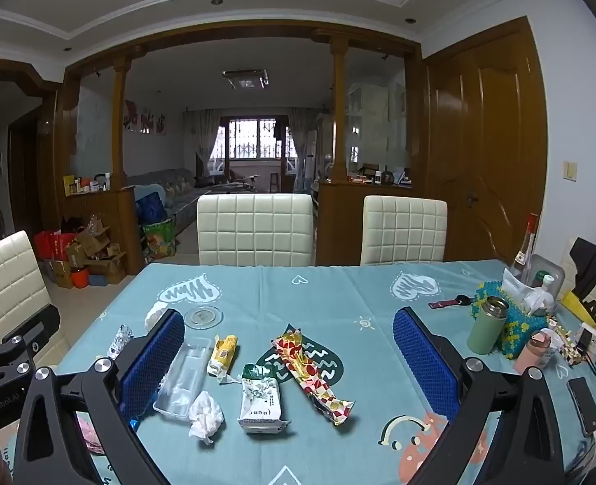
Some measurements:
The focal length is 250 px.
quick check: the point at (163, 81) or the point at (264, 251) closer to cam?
The point at (264, 251)
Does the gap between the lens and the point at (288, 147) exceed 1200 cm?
Nope
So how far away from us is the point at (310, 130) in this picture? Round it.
510 cm
